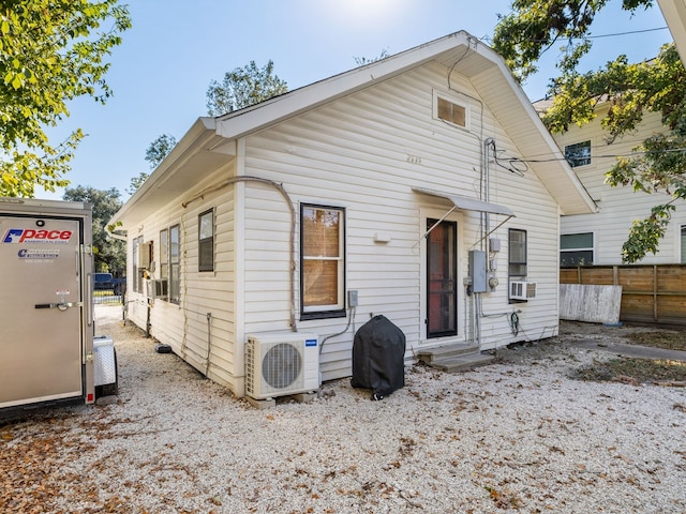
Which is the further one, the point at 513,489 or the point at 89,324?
the point at 89,324

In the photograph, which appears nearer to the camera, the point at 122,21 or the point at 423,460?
the point at 423,460

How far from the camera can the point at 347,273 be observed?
5.35 meters

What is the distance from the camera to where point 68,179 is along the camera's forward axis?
7.98 meters

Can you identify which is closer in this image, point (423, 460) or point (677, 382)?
point (423, 460)

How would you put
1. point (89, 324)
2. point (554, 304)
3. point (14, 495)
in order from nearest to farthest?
point (14, 495)
point (89, 324)
point (554, 304)

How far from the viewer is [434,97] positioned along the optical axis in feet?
21.4

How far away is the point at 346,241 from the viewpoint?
5.35 metres

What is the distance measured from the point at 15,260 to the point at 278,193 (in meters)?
2.63

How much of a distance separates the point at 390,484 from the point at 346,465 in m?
0.40

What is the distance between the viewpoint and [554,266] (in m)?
8.90

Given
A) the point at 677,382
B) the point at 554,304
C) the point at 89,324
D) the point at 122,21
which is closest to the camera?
the point at 89,324

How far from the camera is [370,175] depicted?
563 centimetres

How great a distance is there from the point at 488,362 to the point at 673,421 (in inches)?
102

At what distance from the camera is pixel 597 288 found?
35.3 ft

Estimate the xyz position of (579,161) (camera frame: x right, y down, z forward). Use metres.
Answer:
(7.57, -3.07, 12.55)

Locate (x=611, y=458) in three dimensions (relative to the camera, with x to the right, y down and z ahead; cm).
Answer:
(216, 163, 315)

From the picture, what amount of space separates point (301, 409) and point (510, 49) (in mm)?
11328

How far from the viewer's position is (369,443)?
11.1 ft

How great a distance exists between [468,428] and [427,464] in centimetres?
87

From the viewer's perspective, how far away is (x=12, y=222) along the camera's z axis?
11.7 ft

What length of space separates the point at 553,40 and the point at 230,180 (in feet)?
34.1

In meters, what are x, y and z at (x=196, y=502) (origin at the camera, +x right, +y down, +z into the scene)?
(-0.94, 1.58, 2.52)
